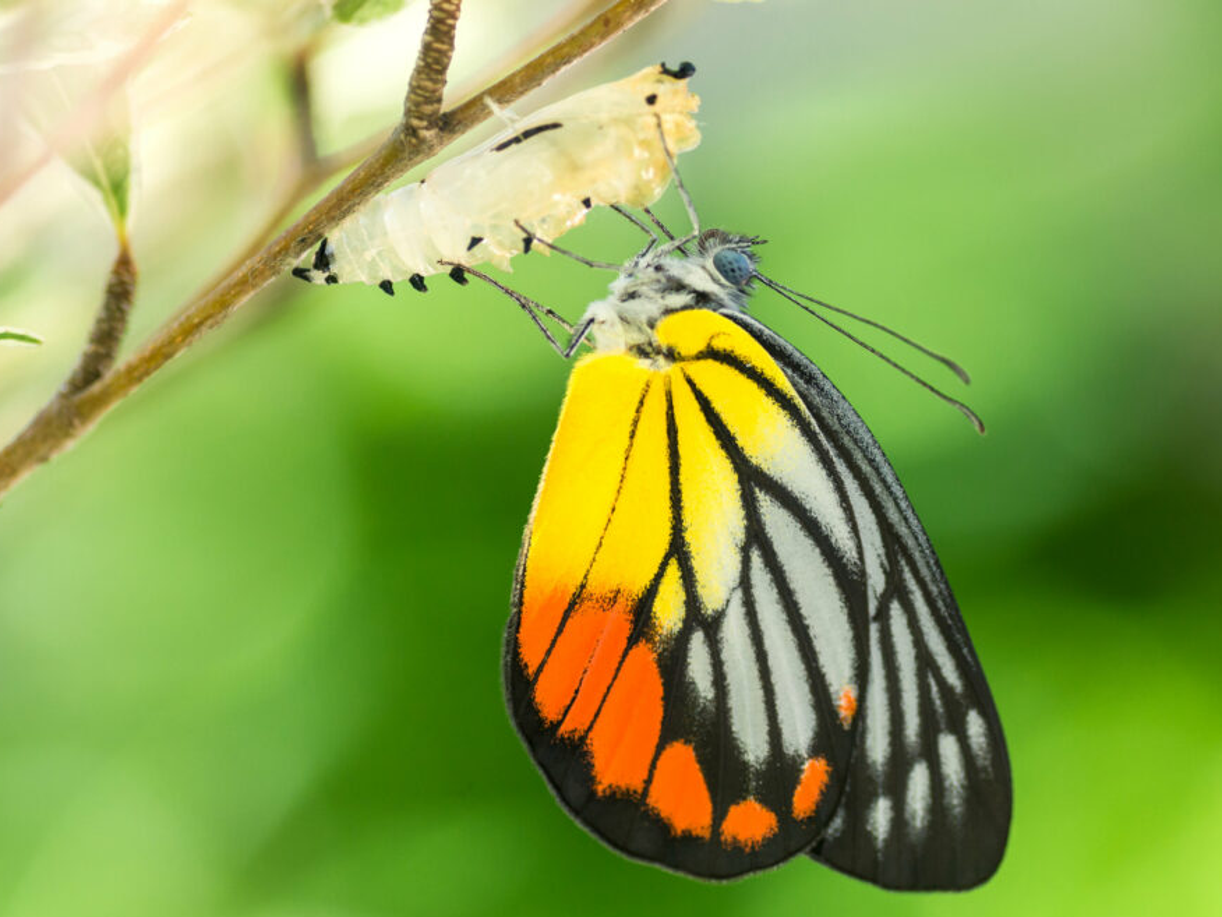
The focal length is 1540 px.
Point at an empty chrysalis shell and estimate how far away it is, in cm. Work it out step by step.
Position in the image: (521, 184)
Endpoints: (300, 277), (698, 102)
Apparent size = sqrt((698 - 300)^2 + (277 - 102)^2) = 435 px
Real size: about 2.0 cm
Depth = focal length * real size / apparent size = 1540 * 2.0 / 435 = 7.1 cm
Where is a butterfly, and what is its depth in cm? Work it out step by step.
Position in the image: (744, 606)
Endpoints: (613, 286), (853, 875)
Apparent size = sqrt((853 - 613)^2 + (875 - 286)^2) = 636 px
Real size: about 3.9 cm
Depth = focal length * real size / apparent size = 1540 * 3.9 / 636 = 9.4 cm
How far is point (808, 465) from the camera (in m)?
0.095
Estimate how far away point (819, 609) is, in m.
0.094
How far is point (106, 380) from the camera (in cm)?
5.8
